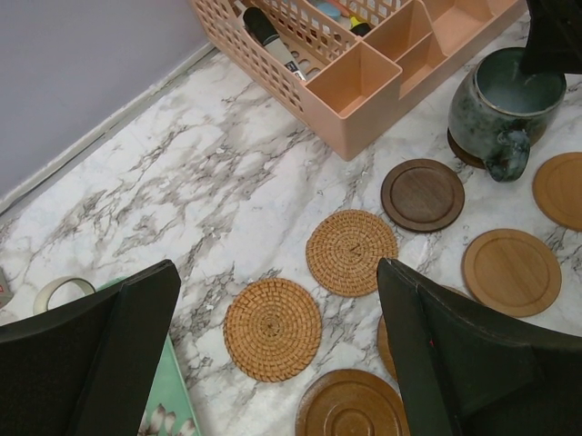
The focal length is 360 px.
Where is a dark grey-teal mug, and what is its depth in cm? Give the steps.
Pixel: (504, 108)
Edges: (459, 85), (542, 133)
Size in the image = √((542 − 459)² + (133 − 85)²) = 96 px
Physical size ≈ 8.9 cm
Distance from the camera = focal length × physical size / size in the image = 360 × 8.9 / 96 = 33.4 cm
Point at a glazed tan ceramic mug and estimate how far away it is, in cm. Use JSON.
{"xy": [57, 285], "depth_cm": 35.2}
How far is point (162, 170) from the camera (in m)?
0.484
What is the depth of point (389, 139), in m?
0.435
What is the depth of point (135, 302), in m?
0.108
